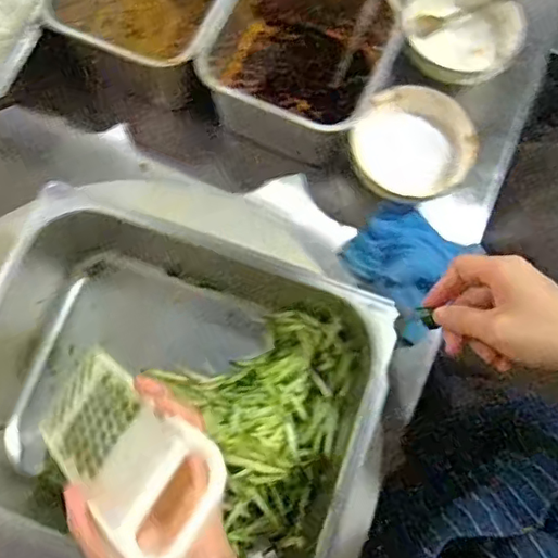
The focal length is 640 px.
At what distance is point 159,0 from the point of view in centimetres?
67.1

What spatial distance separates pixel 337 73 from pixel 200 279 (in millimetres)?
247

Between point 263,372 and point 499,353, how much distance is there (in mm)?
210

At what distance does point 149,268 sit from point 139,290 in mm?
24

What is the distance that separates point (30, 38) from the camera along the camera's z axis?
0.57 m

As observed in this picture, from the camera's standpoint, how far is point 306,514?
53.7 centimetres

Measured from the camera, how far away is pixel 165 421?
1.467 feet

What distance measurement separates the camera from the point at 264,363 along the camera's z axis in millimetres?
588

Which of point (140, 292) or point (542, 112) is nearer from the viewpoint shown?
point (140, 292)

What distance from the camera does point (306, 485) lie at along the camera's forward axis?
1.799 feet

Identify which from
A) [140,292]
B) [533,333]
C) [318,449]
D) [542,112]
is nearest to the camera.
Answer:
[533,333]

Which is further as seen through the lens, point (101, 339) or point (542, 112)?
point (542, 112)

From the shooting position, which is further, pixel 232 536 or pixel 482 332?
pixel 232 536

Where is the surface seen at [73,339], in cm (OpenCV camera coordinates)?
(-19.4, 5.6, 60.0)

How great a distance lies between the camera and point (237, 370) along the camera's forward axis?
59.1 centimetres

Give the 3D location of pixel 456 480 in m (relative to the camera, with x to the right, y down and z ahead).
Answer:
(0.136, 0.155, 0.515)

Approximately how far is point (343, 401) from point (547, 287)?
0.640ft

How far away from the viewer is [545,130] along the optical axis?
2.643 feet

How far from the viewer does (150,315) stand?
607 millimetres

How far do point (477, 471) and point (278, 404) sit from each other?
6.44 inches

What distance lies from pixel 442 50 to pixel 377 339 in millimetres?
339

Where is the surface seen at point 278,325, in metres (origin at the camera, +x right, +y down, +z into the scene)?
(-0.001, 0.042, 0.605)

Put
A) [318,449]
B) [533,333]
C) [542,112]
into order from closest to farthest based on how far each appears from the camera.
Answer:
[533,333] → [318,449] → [542,112]
